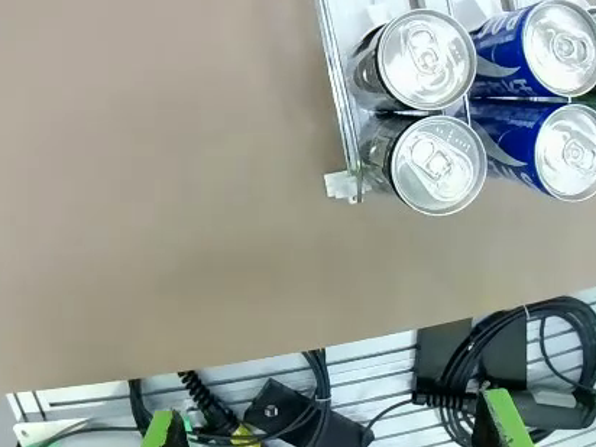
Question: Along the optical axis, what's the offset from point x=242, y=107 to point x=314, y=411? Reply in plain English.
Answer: Around 197 millimeters deeper.

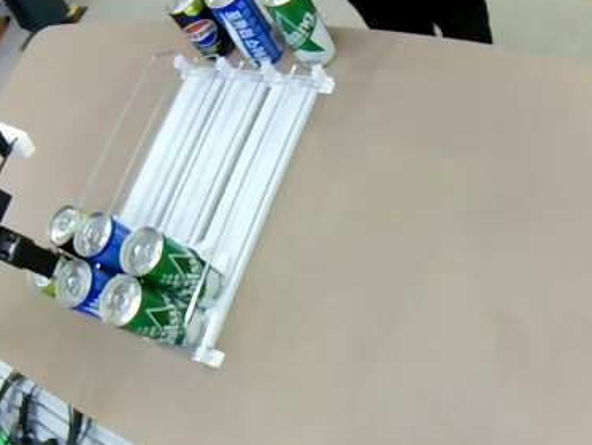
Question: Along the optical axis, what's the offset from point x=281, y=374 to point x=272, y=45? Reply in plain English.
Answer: Around 150 millimeters deeper.

